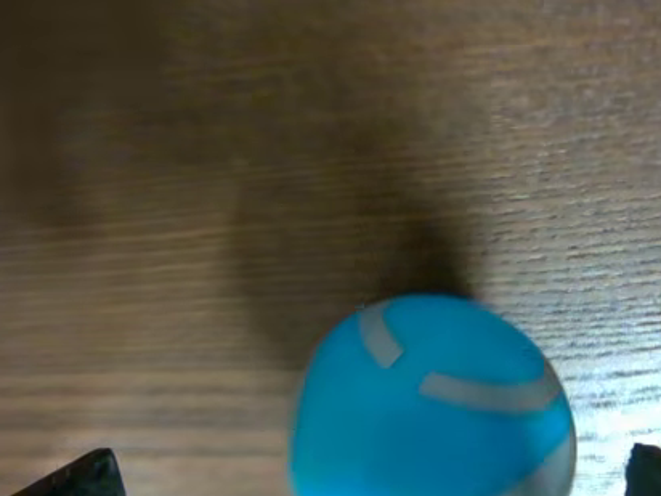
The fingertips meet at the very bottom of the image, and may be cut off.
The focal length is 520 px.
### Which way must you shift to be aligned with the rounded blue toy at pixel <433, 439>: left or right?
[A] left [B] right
[B] right

